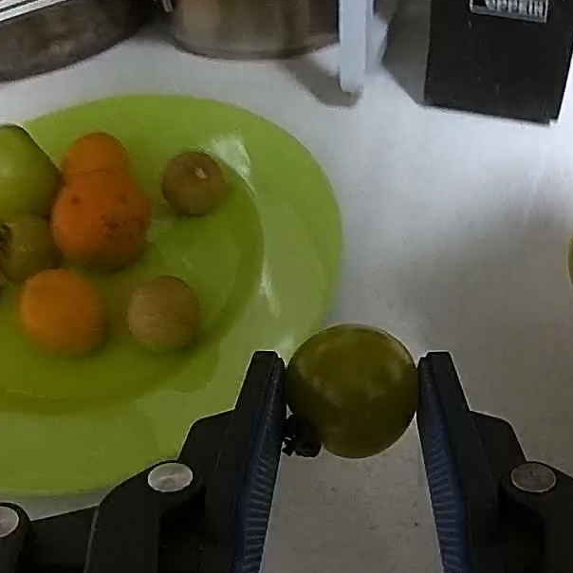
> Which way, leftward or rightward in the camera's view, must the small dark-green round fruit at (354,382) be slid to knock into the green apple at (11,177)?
Leftward
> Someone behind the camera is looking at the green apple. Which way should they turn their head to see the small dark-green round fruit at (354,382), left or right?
Right
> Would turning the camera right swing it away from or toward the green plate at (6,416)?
Away from
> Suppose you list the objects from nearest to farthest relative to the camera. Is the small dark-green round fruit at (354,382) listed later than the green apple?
No
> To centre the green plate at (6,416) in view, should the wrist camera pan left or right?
Left
